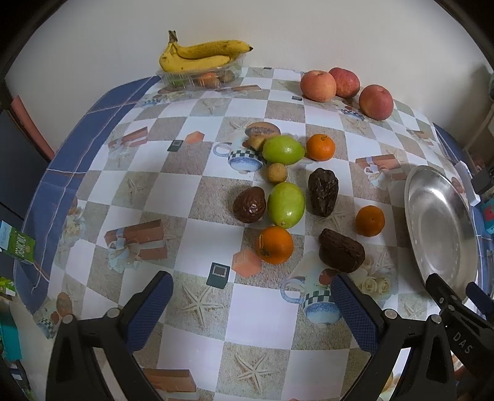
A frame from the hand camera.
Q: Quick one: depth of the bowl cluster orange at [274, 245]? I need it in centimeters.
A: 16.5 centimeters
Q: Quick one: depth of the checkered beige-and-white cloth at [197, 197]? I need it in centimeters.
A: 22.2 centimeters
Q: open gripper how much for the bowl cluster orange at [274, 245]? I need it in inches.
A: 1.3 inches
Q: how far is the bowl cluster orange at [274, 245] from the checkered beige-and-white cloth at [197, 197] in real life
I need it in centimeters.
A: 11.3 centimeters
